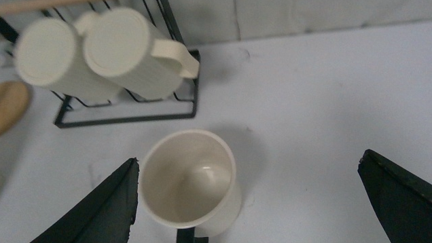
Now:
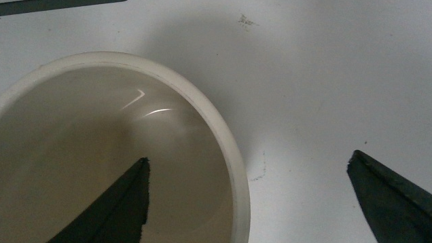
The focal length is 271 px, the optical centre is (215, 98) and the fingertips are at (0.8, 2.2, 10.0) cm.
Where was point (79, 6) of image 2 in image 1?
[170, 120]
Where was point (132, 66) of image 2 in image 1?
[204, 133]
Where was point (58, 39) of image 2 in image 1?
[158, 134]
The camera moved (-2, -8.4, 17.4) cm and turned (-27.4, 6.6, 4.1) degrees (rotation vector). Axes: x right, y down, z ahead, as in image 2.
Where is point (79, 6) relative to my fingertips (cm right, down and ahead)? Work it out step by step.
Match in image 1: (170, 120)
Lens distortion: small
With the camera's turn undone = (170, 120) rotated by (27.4, -6.6, -4.1) degrees = (128, -12)
Disparity in x = 128 - 79 = 49 px
Pixels from centre = 128 - 215 = -87 px
Depth = (focal length * move right - pixels from centre * move ahead) / disparity = (271 * (-2) - (-87) * 17.4) / 49 = (-542 - (-1513.8)) / 49 = 971.8 / 49 = 19.8 cm
Right of the camera: about -10.1 cm
Down from the camera: about -6.8 cm
Offset = (right, down, depth) - fingertips = (-10.1, -6.8, 19.8) - (0.8, 2.2, 10.0) = (-10.9, -9.0, 9.8) cm
Between the fingers? no
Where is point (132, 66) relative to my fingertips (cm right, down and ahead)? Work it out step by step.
Match in image 1: (204, 133)
Lens distortion: small
With the camera's turn undone = (204, 133) rotated by (27.4, -6.6, -4.1) degrees = (168, 1)
Disparity in y = 1 - 66 = -65 px
Pixels from centre = 1 - 98 = -97 px
Depth = (focal length * move down - pixels from centre * move ahead) / disparity = (271 * (-8.4) - (-97) * 17.4) / (-65) = (-2276.4 - (-1687.8)) / (-65) = -588.6 / (-65) = 9.1 cm
Right of the camera = (x - centre x) * depth / focal length = (132 - 215) * 9.1 / 271 = -2.8 cm
Down from the camera = (y - centre y) * depth / focal length = (66 - 98) * 9.1 / 271 = -1.1 cm
Offset = (right, down, depth) - fingertips = (-2.8, -1.1, 9.1) - (0.8, 2.2, 10.0) = (-3.6, -3.3, -0.9) cm
Between the fingers? no
